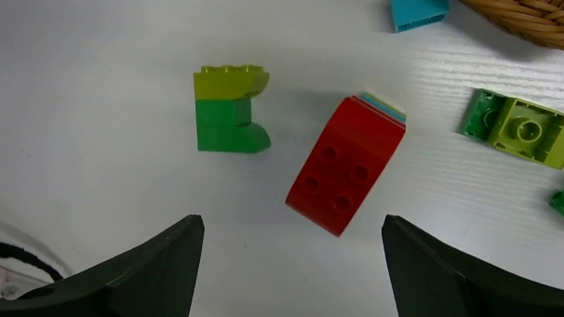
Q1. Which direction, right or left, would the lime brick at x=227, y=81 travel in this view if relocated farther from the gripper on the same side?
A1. left

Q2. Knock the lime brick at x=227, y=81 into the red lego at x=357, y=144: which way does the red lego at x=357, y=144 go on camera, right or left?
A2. right

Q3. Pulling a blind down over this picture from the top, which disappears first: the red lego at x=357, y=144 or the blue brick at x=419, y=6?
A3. the blue brick

